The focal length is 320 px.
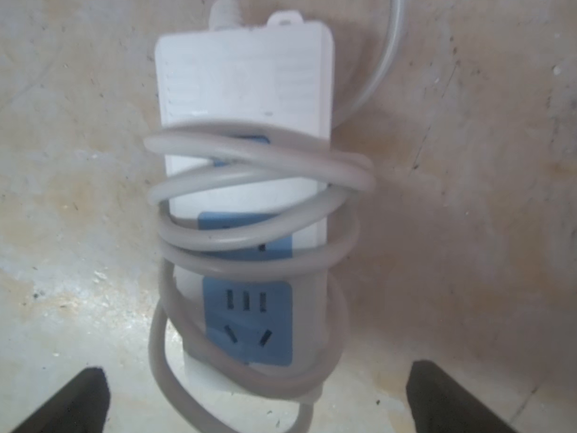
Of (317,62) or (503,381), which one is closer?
(317,62)

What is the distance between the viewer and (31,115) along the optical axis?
14.8 centimetres

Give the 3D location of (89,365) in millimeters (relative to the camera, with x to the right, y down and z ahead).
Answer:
(-104, 73, 156)

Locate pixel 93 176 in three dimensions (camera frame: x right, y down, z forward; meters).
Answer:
(-0.101, -0.019, 0.153)

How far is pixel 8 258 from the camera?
0.15m

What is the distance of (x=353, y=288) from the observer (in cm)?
17.1

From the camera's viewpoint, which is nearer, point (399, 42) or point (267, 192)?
point (267, 192)

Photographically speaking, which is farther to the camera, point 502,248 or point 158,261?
point 502,248

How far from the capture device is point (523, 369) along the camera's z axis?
0.18 metres

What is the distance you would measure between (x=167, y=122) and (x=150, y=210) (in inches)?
2.58

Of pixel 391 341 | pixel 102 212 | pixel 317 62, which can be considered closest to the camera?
pixel 317 62

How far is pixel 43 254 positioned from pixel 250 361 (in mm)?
121

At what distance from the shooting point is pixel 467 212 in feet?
0.58

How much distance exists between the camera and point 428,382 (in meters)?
0.09

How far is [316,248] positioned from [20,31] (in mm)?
180

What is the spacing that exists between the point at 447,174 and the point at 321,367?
0.376 ft

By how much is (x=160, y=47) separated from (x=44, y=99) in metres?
0.10

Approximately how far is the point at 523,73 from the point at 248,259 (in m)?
0.17

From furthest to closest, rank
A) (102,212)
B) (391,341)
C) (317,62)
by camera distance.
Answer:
(391,341)
(102,212)
(317,62)

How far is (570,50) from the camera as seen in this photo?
7.07 inches

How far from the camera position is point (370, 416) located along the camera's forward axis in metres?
0.17

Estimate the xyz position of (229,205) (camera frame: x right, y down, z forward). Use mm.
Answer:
(-21, -4, 107)

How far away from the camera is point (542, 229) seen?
0.18m
